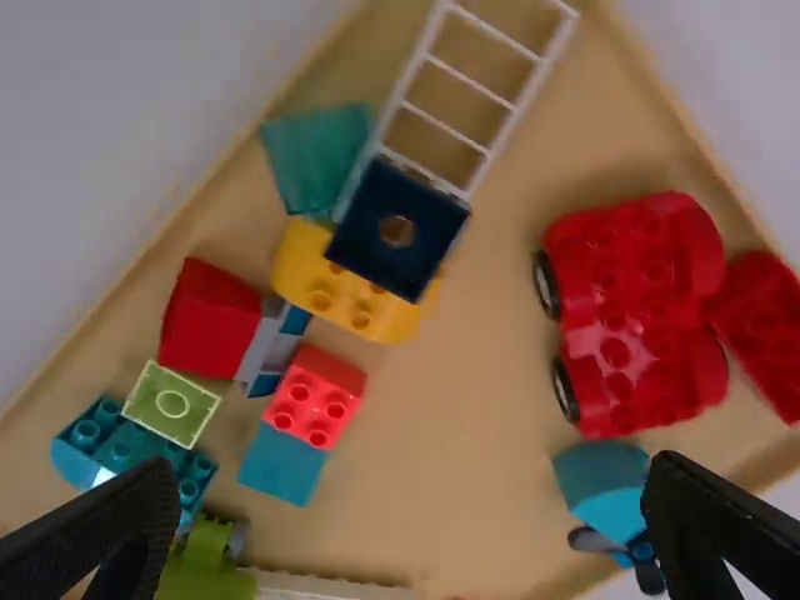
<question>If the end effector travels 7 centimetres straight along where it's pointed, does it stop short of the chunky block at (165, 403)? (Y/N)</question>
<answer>Y.</answer>
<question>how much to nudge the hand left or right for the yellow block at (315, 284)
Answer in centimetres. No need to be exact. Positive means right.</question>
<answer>-4</answer>
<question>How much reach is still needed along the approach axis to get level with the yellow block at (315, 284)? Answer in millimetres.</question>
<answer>98</answer>
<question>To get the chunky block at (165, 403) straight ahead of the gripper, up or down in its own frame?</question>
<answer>down</answer>
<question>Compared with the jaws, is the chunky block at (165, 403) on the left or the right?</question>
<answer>left</answer>
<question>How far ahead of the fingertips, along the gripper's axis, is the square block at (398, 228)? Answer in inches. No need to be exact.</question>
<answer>3</answer>
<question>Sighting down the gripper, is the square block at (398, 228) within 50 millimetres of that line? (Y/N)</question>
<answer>Y.</answer>
